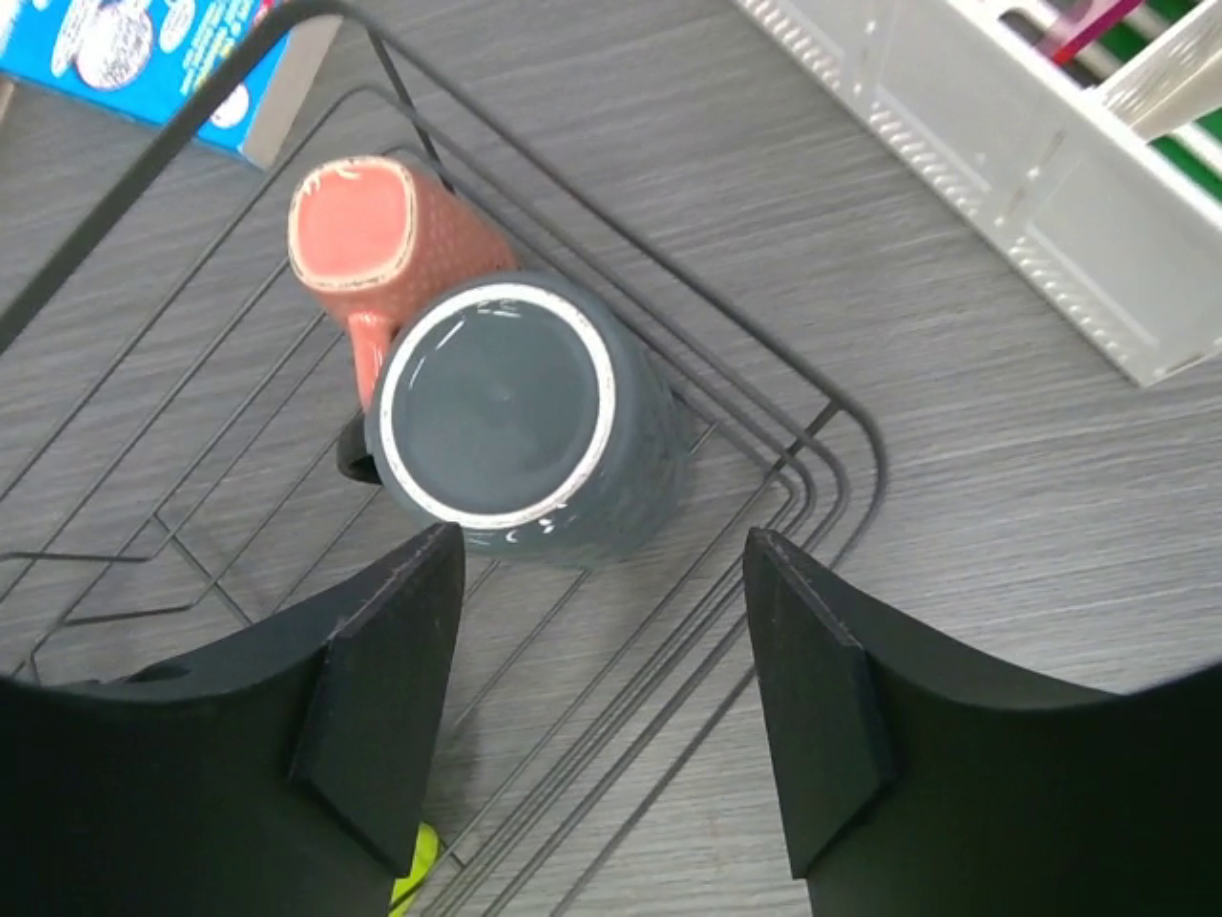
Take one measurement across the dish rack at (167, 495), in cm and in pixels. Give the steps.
Physical size: about 28.8 cm
Edges: (63, 245), (700, 745)
Apparent size = sqrt((700 - 63)^2 + (745 - 245)^2) = 810 px
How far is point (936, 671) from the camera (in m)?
0.077
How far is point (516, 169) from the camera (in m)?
0.346
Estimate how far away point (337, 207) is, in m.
0.228
